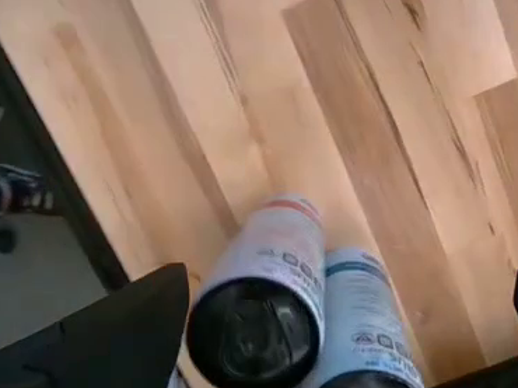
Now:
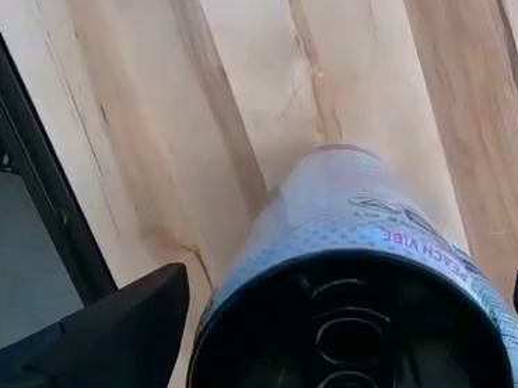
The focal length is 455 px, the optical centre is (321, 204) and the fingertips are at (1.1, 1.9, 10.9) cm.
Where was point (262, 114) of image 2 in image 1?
[232, 181]
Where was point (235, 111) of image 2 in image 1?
[216, 183]
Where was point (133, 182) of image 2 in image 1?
[150, 233]
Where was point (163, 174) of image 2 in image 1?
[170, 228]
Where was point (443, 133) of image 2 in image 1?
[354, 184]
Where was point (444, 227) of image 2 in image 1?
[363, 245]
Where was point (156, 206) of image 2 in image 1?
[167, 249]
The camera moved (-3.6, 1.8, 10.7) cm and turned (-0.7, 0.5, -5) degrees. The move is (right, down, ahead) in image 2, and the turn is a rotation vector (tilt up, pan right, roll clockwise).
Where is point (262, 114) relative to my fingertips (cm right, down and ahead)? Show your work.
Same point in image 1: (232, 181)
Lens distortion: small
Without the rotation = (232, 181) rotated by (0.7, -0.5, 5) degrees = (230, 168)
Disparity in y = 168 − 114 = 54 px
Pixels from centre = 168 − 204 = -36 px
Depth = (focal length × move down − pixels from centre × move ahead) / disparity = (455 × 1.8 − (-36) × 10.7) / 54 = (819 − (-385.2)) / 54 = 1204.2 / 54 = 22.3 cm
Right of the camera = (x − centre x) × depth / focal length = (262 − 321) × 22.3 / 455 = -2.9 cm
Down from the camera = (y − centre y) × depth / focal length = (114 − 204) × 22.3 / 455 = -4.4 cm
Offset = (right, down, depth) − fingertips = (-2.9, -4.4, 22.3) − (1.1, 1.9, 10.9) = (-4.0, -6.3, 11.4) cm
Between the fingers? no
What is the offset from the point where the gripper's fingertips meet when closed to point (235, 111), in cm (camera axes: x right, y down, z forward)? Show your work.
Same point in image 1: (216, 183)
Lens distortion: small
Without the rotation = (216, 183) rotated by (0.7, -0.5, 5) degrees = (214, 168)
Disparity in y = 168 − 111 = 57 px
Pixels from centre = 168 − 204 = -36 px
Depth = (focal length × move down − pixels from centre × move ahead) / disparity = (455 × 1.8 − (-36) × 10.7) / 57 = (819 − (-385.2)) / 57 = 1204.2 / 57 = 21.1 cm
Right of the camera = (x − centre x) × depth / focal length = (235 − 321) × 21.1 / 455 = -4.0 cm
Down from the camera = (y − centre y) × depth / focal length = (111 − 204) × 21.1 / 455 = -4.3 cm
Offset = (right, down, depth) − fingertips = (-4.0, -4.3, 21.1) − (1.1, 1.9, 10.9) = (-5.1, -6.2, 10.2) cm
Between the fingers? no
